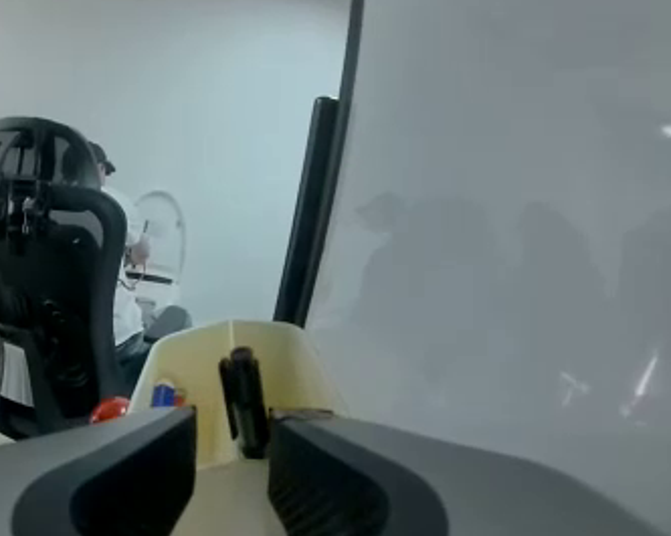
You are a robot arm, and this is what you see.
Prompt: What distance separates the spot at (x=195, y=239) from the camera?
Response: 171.6 centimeters

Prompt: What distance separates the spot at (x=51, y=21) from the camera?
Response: 105.0 centimeters

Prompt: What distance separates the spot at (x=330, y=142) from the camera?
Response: 23.0 centimeters

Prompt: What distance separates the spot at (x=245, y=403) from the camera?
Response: 10.6 centimeters

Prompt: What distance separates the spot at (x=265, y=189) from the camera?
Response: 182.2 centimeters

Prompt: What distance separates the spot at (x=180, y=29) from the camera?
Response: 141.6 centimeters

